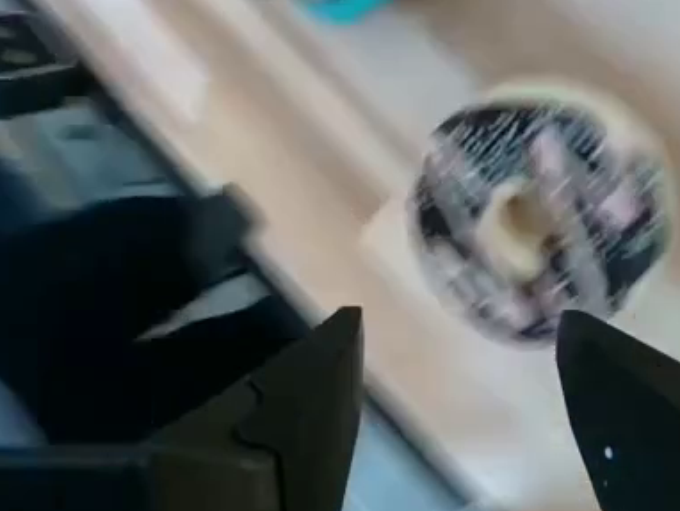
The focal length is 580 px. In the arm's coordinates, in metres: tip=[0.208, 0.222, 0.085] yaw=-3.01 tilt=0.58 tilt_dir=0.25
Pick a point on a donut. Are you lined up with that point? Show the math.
Donut: at (536, 214)
Spot straight below the gripper: (584, 215)
Offset right in the image ≈ -0.015 m
Offset up in the image ≈ -0.003 m
Image right, in the arm's axes = (cos(yaw), sin(yaw)) = (cos(-3.01), sin(-3.01)) = (-0.991, -0.131)
Image up, in the arm's axes = (-sin(yaw), cos(yaw)) = (0.131, -0.991)
Move = offset right · image right + offset up · image up = -0.015 · (-0.991, -0.131) + (-0.003) · (0.131, -0.991) = (0.014, 0.005) m
New position = tip + move = (0.208, 0.222) + (0.014, 0.005) = (0.222, 0.227) m
Length of the move = √(0.014² + 0.005²) = 0.015 m
Lined up (within 0.02 m)? 0.015 < 0.02, so yes
